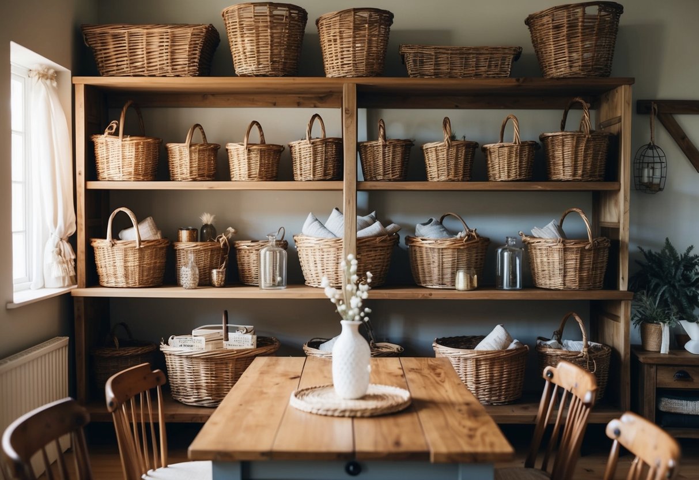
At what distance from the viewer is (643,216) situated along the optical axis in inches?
153

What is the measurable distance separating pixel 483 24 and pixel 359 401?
8.72 ft

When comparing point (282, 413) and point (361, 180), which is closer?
point (282, 413)

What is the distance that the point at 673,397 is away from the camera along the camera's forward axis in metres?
3.43

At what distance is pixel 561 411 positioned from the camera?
7.88 feet

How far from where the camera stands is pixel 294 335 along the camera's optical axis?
3936 millimetres

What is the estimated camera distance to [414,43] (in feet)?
12.8

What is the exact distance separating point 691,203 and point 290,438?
10.4ft

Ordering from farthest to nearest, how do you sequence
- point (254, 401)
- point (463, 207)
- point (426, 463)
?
1. point (463, 207)
2. point (254, 401)
3. point (426, 463)

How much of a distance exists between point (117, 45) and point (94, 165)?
0.69 metres

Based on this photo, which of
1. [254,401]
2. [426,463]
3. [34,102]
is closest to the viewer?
[426,463]

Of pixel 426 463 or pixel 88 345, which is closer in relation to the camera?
pixel 426 463

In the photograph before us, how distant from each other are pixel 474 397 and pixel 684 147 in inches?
100

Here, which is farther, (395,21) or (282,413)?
(395,21)

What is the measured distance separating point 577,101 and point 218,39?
2.07 metres

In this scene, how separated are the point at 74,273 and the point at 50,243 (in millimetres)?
239

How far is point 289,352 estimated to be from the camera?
3936mm

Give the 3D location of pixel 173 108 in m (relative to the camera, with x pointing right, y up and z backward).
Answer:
(-1.05, 0.78, -3.90)

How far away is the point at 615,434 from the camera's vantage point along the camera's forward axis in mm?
1797

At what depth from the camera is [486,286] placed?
376 centimetres

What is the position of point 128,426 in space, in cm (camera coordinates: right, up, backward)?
(-73, -61, -216)

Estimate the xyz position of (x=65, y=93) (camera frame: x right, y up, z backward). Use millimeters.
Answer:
(-1530, 792, -3545)

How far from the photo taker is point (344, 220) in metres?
3.43
